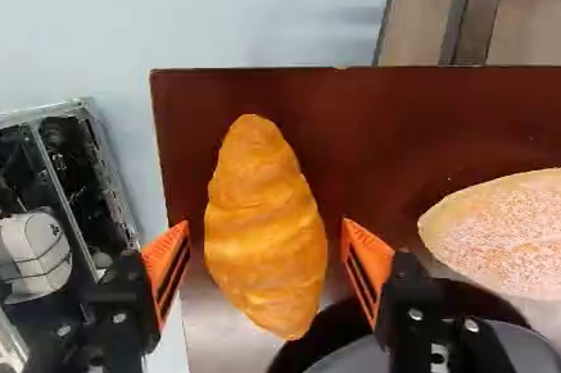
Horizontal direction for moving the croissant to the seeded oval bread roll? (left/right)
right

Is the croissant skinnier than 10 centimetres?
yes

